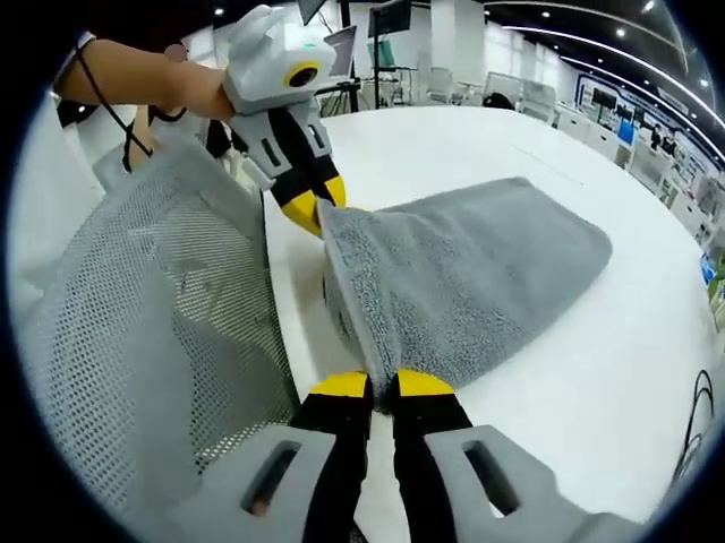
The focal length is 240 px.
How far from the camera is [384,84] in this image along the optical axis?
1.870 meters

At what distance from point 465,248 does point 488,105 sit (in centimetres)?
276.9

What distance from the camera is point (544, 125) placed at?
2.469ft

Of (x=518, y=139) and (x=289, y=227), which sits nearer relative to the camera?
(x=289, y=227)

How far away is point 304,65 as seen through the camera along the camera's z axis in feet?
0.391

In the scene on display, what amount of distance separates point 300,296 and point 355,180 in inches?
8.53

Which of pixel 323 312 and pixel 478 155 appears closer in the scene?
pixel 323 312

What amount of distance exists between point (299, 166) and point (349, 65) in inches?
29.74

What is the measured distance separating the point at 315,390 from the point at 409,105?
326.5 cm

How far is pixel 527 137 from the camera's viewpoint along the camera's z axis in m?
0.544

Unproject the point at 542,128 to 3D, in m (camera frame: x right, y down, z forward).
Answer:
(0.682, -0.556, 0.682)

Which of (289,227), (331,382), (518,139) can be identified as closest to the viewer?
(331,382)

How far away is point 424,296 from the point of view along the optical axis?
182mm

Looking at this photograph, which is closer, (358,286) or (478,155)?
(358,286)

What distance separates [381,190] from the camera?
0.325 metres

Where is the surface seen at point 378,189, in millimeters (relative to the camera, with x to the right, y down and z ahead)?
(6, -107, 329)

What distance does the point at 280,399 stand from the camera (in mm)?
151

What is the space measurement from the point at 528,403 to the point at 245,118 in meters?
0.312

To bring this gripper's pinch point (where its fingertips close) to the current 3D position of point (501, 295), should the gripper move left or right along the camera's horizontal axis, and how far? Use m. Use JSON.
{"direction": "right", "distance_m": 0.097}

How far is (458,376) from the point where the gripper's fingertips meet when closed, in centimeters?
5.2

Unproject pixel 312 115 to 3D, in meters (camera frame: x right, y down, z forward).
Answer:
(-0.061, -0.145, 0.196)

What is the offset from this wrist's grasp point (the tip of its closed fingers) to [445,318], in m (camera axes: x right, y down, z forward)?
(0.042, -0.015, 0.043)

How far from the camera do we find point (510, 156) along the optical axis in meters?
0.418

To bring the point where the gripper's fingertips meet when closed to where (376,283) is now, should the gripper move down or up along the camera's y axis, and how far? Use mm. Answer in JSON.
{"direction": "up", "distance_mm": 44}

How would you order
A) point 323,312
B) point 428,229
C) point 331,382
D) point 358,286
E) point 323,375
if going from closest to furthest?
point 331,382 → point 358,286 → point 323,375 → point 323,312 → point 428,229

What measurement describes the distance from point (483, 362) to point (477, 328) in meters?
0.027

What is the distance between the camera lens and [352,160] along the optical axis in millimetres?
410
